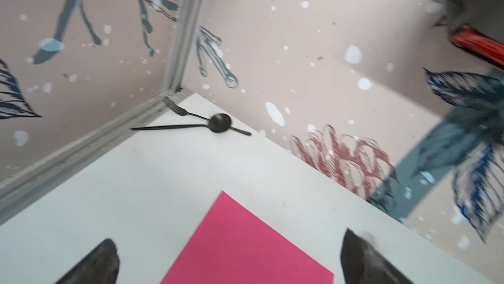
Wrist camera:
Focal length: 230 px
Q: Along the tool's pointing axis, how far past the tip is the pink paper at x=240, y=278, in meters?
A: The pink paper at x=240, y=278: 0.122 m.
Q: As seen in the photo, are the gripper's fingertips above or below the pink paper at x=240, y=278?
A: In the photo, the gripper's fingertips are above the pink paper at x=240, y=278.
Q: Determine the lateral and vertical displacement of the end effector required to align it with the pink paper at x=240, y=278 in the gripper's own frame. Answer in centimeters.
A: Go 1.3 cm to the right and 23.4 cm down.
